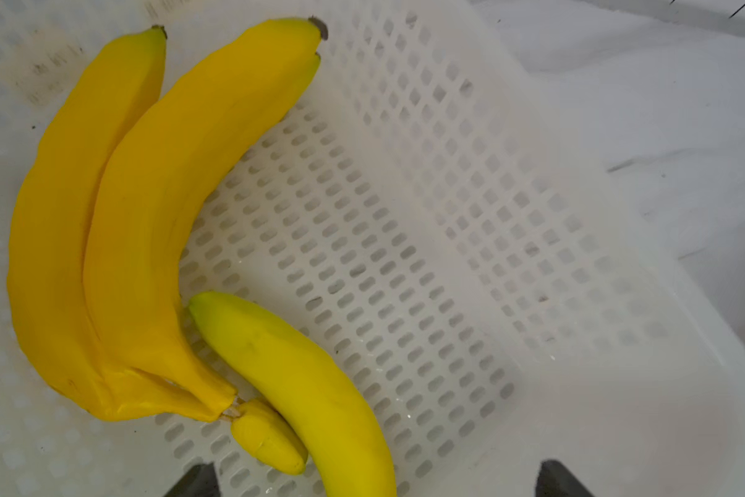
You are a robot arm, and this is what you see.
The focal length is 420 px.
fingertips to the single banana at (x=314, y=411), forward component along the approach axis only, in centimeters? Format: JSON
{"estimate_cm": 7.6}
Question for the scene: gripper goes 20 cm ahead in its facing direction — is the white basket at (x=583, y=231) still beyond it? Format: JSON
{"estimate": false}
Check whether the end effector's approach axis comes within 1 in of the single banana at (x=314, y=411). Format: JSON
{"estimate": false}
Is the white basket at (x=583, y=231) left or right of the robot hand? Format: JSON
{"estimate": "right"}
